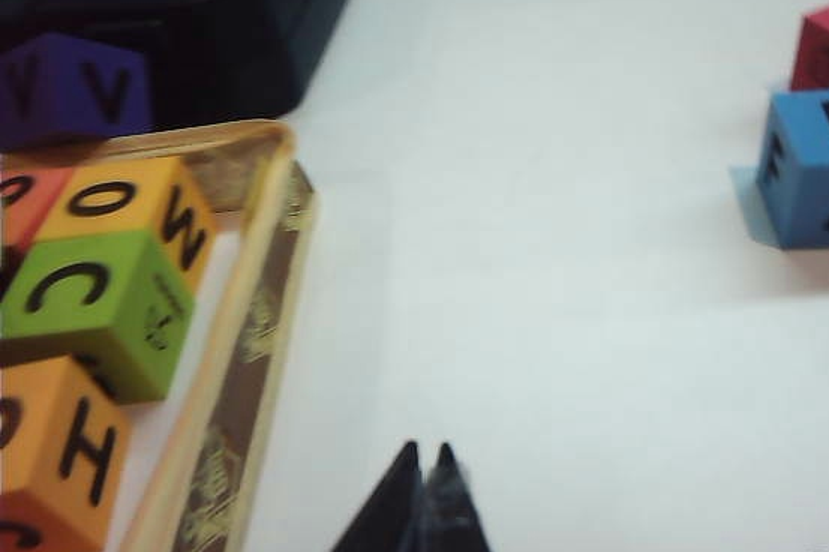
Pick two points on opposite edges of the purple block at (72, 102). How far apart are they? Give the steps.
Actual size ≈ 5.2 cm
Opposite edges: (64, 34), (77, 140)
Apparent size = sqrt((77 - 64)^2 + (140 - 34)^2) = 107 px
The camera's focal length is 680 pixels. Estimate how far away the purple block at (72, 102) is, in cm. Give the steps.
Depth = focal length * actual size / apparent size = 680 * 5.2 / 107 = 33.0 cm
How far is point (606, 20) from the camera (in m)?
0.477
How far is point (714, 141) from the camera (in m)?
0.368
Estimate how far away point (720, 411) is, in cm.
25.4
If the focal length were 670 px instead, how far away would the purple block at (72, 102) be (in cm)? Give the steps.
Depth = focal length * actual size / apparent size = 670 * 5.2 / 107 = 32.6 cm
